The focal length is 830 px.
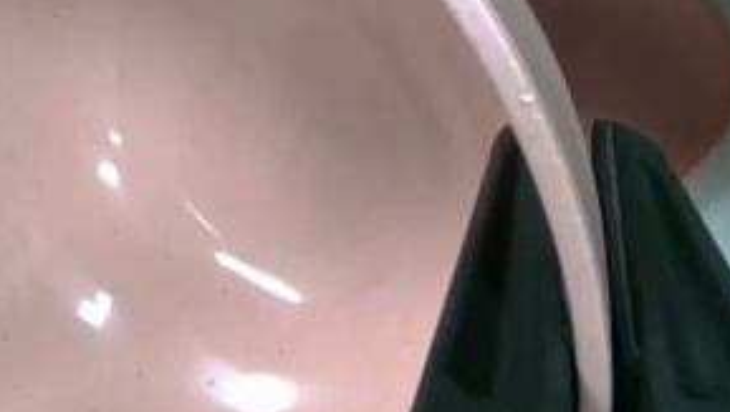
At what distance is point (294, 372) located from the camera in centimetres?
18.0

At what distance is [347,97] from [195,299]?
0.058 m

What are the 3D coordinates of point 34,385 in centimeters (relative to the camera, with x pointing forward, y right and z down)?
(18.9, -6.7, 3.7)

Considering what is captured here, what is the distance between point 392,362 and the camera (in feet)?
0.540

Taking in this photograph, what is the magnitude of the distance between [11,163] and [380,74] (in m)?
0.082

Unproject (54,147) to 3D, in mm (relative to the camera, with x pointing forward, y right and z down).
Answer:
(186, -63, -12)

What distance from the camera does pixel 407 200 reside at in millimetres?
161

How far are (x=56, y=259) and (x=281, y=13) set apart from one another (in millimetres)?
74

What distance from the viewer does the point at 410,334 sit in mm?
162

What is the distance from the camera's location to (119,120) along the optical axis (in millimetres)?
184

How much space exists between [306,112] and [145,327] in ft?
0.200

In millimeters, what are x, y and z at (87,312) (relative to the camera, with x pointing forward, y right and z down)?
(192, -58, 23)

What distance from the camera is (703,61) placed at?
0.352 meters

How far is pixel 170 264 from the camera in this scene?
0.189m

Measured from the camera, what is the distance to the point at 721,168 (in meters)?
0.320

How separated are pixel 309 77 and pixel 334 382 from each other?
0.062m

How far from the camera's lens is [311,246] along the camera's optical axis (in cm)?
17.7

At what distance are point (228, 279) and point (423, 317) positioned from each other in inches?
1.88
